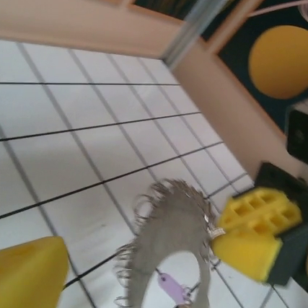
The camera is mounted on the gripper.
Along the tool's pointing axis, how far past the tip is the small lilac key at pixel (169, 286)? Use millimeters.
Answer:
193 millimeters
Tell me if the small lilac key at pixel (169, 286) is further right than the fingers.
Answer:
No
